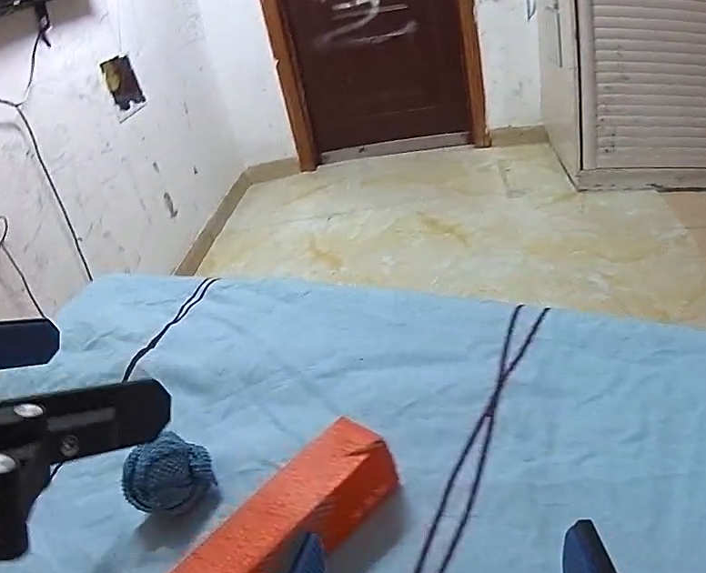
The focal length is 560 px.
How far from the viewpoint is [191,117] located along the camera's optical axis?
221.9cm

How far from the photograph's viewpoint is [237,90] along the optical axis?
253.1cm

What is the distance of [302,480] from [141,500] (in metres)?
0.073

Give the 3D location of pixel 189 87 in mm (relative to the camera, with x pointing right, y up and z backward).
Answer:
(-706, 864, -2217)

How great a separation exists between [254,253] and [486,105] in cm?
126.5

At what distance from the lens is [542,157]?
2.324 m

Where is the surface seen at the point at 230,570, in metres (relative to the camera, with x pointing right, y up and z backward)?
(-0.042, -0.087, -0.158)

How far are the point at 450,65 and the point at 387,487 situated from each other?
249.6 centimetres

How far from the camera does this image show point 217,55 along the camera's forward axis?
2.428m

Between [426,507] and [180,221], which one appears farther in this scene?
[180,221]

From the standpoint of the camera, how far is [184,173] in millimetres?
2127

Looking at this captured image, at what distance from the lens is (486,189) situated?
7.034ft

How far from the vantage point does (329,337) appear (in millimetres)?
281

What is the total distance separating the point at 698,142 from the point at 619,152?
0.331m

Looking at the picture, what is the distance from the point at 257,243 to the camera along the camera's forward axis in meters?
2.168

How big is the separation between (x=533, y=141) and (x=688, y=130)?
0.813 metres

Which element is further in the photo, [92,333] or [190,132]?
[190,132]

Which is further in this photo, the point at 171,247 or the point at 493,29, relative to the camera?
the point at 493,29

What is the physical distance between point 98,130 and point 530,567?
1738mm

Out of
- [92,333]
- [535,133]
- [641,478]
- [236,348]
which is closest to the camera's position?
[641,478]

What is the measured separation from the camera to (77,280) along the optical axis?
4.611 feet

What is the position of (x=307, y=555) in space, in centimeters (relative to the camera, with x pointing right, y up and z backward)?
(-1.0, -5.4, -10.4)

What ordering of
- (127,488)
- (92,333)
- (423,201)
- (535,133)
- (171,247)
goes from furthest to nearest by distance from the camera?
(535,133) → (423,201) → (171,247) → (92,333) → (127,488)
